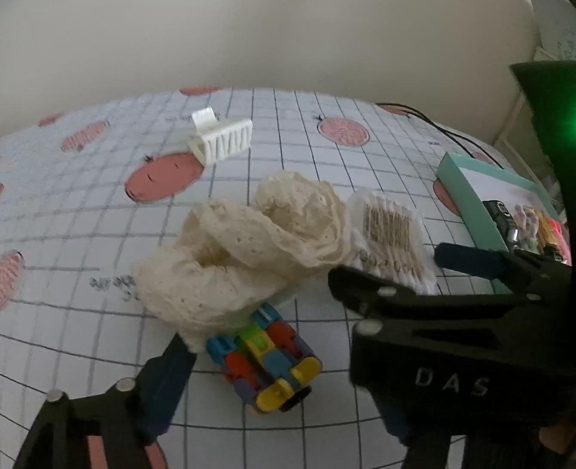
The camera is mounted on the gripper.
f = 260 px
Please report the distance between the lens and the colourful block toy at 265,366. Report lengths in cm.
Depth: 8.9 centimetres.

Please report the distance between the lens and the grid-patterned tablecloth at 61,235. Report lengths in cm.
Depth: 15.3 centimetres.

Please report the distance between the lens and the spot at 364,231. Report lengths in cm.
Depth: 14.0 centimetres.

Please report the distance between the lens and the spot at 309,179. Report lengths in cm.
Depth: 14.2 centimetres.

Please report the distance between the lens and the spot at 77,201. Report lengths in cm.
Depth: 17.5 centimetres.

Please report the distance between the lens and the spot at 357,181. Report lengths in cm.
Depth: 22.5 centimetres.

